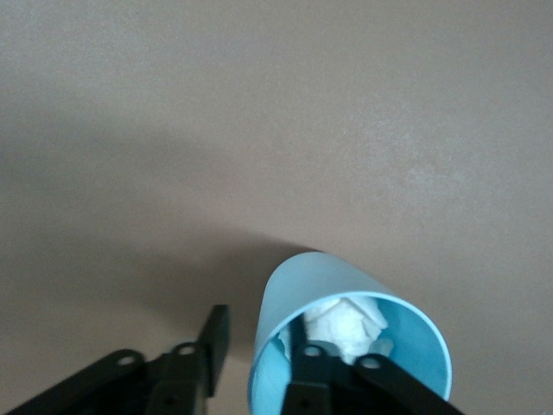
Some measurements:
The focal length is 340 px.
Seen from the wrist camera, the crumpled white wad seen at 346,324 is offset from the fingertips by 4.3 cm right.
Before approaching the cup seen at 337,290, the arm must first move 3.3 cm right and 3.5 cm up.
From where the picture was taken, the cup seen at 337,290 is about 13.0 cm away.
